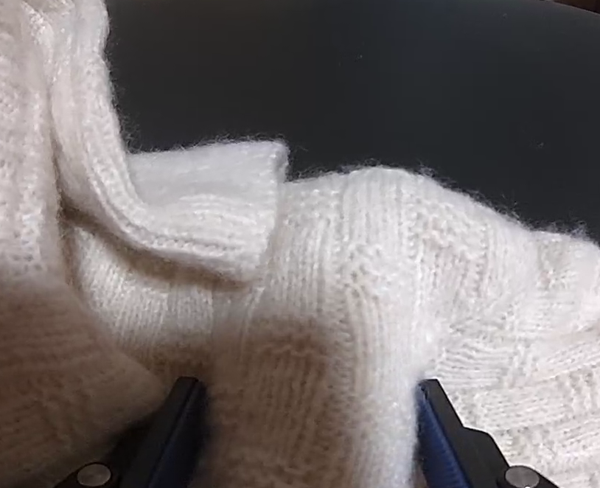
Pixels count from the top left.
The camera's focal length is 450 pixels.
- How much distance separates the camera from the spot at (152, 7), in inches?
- Depth: 11.1 inches.
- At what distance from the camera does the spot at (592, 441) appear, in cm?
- Close to 10.1 centimetres.
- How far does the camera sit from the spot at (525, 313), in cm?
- That's 12.4 centimetres.
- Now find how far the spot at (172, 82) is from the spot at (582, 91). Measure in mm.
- It's about 236 millimetres.
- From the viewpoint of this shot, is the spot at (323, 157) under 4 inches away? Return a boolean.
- False
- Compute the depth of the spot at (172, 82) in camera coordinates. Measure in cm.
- That's 23.0 centimetres.
